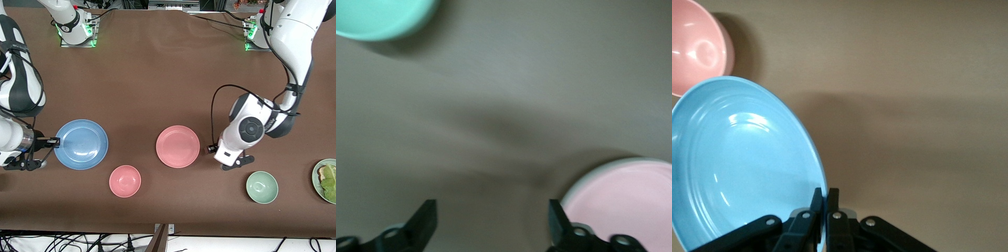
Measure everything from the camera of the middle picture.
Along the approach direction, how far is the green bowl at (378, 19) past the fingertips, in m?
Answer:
About 0.060 m along the axis.
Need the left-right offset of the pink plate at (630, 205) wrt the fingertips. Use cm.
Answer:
Just about 17.1 cm to the right.
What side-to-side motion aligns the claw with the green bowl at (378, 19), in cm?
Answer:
12.2 cm to the left or so.
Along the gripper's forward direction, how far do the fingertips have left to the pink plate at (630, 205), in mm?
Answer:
Something like 93 mm.
